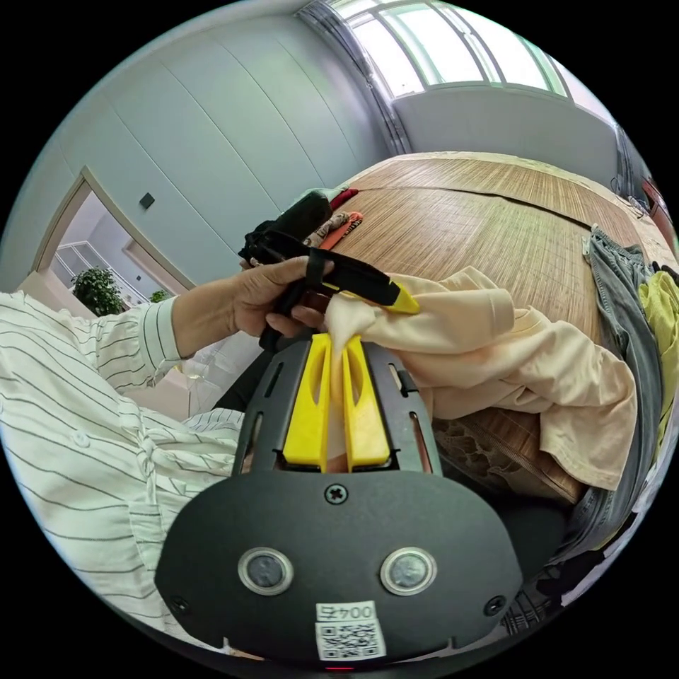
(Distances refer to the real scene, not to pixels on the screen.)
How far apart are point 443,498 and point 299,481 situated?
0.135ft

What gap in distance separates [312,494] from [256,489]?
16mm

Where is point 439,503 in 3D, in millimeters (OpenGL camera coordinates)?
(27, -44, -40)

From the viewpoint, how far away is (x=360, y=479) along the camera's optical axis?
0.048 meters

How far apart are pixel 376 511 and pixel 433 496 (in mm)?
17

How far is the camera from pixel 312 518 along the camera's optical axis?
3.9 cm

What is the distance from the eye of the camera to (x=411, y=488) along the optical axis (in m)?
0.045

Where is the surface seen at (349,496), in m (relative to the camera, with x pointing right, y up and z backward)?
(0.002, -0.041, -0.044)

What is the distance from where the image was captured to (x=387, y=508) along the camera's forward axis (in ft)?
0.134

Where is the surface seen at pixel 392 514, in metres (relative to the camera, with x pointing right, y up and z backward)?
(0.014, -0.044, -0.039)

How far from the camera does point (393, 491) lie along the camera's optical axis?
0.146 ft

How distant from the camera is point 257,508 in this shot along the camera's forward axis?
1.57 inches

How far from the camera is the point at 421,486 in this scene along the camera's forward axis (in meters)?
0.045

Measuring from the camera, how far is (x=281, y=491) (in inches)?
1.76

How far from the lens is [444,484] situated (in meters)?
0.045
